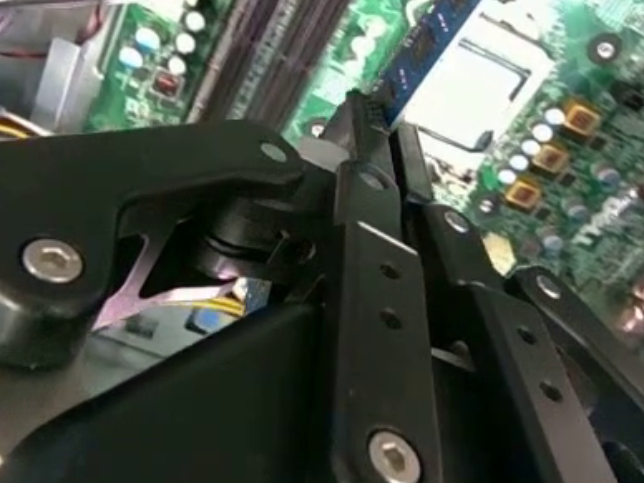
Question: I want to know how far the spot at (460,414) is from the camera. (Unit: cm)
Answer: Roughly 8.8 cm.

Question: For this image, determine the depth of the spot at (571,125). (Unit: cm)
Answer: Roughly 23.4 cm from the viewpoint.

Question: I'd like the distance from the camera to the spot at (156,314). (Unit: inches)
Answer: Approximately 12.7 in.

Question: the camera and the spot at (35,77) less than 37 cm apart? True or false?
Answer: true

